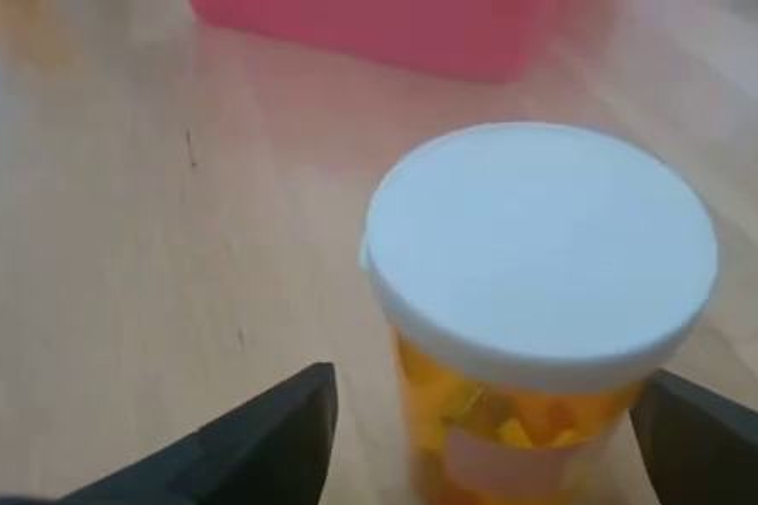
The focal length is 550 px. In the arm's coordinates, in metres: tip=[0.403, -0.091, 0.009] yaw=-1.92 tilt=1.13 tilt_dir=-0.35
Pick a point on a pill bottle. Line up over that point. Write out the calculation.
Pill bottle: pixel (539, 323)
Spot straight below the gripper: (488, 399)
Offset right in the picture ≈ 0.001 m
Offset up in the picture ≈ -0.021 m (measured parallel to the ground, though from here the point appears above the landing spot)
Picture right, in the arm's axes = (cos(yaw), sin(yaw)) = (cos(-1.92), sin(-1.92)) = (-0.342, -0.940)
Picture up, in the arm's axes = (-sin(yaw), cos(yaw)) = (0.940, -0.342)
Move = offset right × picture right + offset up × picture up = 0.001 × (-0.342, -0.940) + (-0.021) × (0.940, -0.342) = (-0.020, 0.006) m
Goal = tip + move = (0.403, -0.091) + (-0.020, 0.006) = (0.383, -0.085) m
Length of the move = √((-0.020)² + 0.006²) = 0.021 m
Lined up before the move (within 0.02 m)? 0.021 ≥ 0.02, so no
